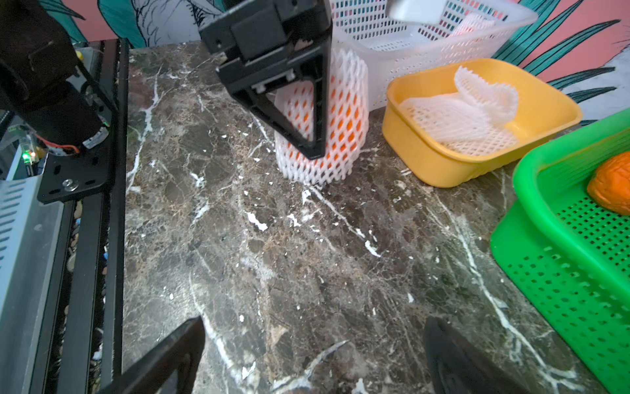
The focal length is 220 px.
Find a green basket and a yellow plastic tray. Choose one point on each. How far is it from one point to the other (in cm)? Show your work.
Green basket: pixel (561, 241), depth ≈ 15.3 cm
Yellow plastic tray: pixel (548, 112), depth ≈ 31.3 cm
Gap across the image ≈ 21.8 cm
Depth gap = 31.3 - 15.3 = 16.0 cm
Distance = sqrt(gap across the image^2 + depth gap^2) = sqrt(21.8^2 + 16.0^2) = 27.0 cm
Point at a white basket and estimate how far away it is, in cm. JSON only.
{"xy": [401, 56], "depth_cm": 28.8}
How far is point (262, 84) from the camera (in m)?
0.132
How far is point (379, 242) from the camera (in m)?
0.252
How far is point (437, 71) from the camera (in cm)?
33.3
